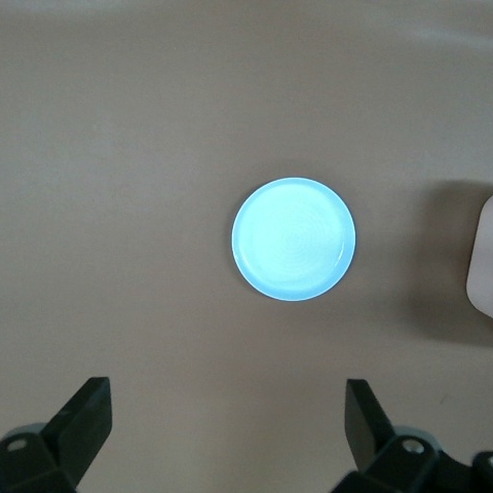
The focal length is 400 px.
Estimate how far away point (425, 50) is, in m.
0.591
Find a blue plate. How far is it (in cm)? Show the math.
Position in the image: (294, 235)
Edges: (232, 239), (354, 239)
Size in pixels = 354 − 232 = 122 px
Actual size ≈ 18.5 cm
Distance = focal length × actual size / size in pixels = 400 × 18.5 / 122 = 60.7 cm
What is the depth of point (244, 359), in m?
0.637
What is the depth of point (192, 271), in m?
0.619
